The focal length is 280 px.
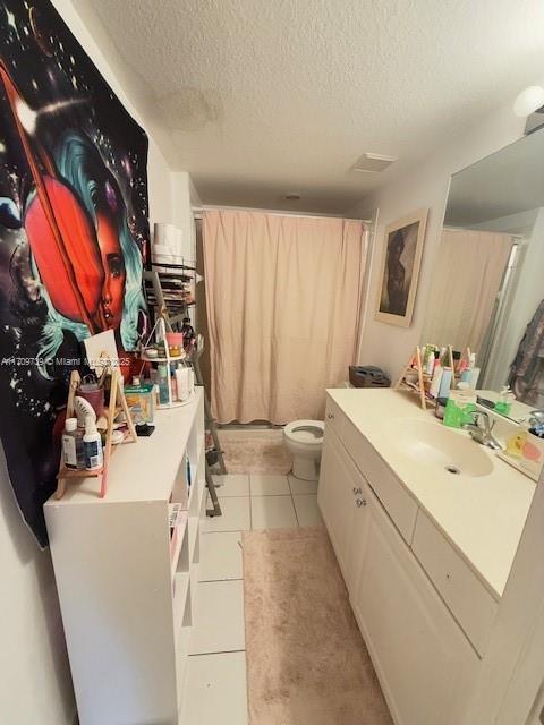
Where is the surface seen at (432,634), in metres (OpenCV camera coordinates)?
(0.41, 0.71, 0.73)

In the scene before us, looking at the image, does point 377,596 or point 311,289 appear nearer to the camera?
point 377,596

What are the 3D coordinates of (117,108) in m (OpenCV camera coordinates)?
(-0.55, -0.90, 0.99)

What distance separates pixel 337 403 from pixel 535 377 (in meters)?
0.78

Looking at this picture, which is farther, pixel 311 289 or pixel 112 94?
pixel 311 289

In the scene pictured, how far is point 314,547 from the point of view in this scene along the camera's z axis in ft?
5.14

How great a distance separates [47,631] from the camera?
73 centimetres

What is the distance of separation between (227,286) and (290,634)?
2.08m

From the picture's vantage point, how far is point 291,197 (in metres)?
2.33

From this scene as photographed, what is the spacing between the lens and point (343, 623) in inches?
47.8

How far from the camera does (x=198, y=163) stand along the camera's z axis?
1.78 metres

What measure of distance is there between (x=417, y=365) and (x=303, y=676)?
4.64 ft

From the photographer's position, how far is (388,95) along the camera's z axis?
1110mm

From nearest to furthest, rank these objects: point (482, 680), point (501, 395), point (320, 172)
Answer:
1. point (482, 680)
2. point (501, 395)
3. point (320, 172)

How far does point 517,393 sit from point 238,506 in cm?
162

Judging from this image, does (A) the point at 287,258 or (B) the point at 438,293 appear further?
(A) the point at 287,258

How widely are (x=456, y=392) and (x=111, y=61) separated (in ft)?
6.13

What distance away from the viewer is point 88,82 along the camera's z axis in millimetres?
817

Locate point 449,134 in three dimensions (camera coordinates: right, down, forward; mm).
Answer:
(863, -1111, 1363)

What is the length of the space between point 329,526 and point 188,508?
83 cm

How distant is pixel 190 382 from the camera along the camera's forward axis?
1.22 metres

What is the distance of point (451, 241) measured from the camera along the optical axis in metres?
1.42

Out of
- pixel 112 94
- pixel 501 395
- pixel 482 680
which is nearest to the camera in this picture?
pixel 482 680
